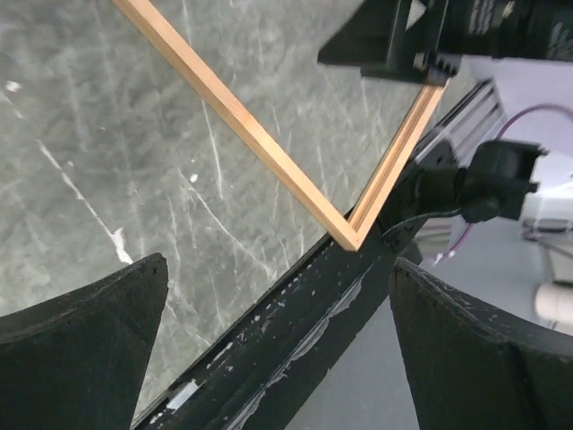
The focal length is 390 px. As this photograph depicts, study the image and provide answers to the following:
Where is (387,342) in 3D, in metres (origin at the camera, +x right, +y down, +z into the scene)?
(0.131, 0.165, 0.496)

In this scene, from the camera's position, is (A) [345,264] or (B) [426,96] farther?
(B) [426,96]

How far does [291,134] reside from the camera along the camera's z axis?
41.0cm

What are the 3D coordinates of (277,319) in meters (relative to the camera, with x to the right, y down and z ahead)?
(-0.010, 0.107, 0.397)

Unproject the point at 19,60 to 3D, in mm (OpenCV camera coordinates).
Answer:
(-185, -107, 269)

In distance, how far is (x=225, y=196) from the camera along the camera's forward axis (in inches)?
14.31

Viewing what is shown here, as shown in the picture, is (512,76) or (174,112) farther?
(512,76)

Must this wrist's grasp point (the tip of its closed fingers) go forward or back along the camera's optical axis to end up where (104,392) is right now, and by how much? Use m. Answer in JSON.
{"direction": "back", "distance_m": 0.049}

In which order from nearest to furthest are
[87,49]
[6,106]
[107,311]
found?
[107,311] → [6,106] → [87,49]

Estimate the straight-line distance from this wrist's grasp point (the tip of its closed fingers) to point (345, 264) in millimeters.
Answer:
316

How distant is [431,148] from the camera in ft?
1.840

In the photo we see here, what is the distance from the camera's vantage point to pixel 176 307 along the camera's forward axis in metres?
0.335

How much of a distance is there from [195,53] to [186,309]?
0.221 m

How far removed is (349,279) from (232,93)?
0.810ft

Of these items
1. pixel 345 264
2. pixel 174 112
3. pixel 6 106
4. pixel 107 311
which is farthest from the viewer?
pixel 345 264

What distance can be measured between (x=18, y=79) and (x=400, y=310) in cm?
29.3

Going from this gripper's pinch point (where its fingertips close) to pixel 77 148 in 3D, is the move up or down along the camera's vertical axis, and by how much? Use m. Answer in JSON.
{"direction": "up", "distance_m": 0.068}

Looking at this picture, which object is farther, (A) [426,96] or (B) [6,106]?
(A) [426,96]

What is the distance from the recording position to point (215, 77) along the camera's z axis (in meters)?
0.340

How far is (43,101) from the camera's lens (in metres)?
0.277

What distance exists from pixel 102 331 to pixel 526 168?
17.34 inches

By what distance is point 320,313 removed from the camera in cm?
43.0

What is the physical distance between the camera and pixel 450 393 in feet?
0.295

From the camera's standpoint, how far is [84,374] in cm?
9.1

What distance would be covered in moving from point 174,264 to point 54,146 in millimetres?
128

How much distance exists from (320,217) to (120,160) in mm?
206

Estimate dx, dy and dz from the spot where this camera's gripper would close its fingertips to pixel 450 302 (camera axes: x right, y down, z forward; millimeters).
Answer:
(45, 4, -53)
